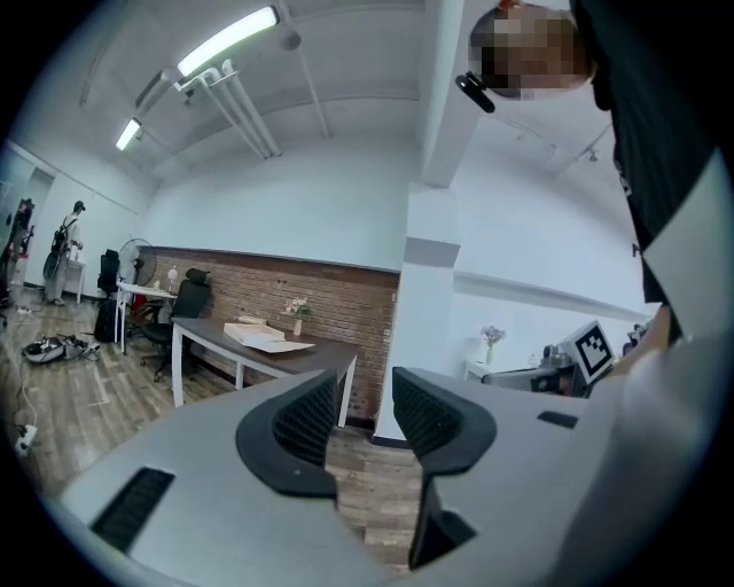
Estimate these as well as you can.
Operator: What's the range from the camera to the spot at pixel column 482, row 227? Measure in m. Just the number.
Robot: 1.44
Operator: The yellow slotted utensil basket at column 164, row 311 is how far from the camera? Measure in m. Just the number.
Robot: Not visible
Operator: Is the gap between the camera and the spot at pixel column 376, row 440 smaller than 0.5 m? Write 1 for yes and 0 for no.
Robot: 0
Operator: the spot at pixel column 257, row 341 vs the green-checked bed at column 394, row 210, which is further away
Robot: Not in frame
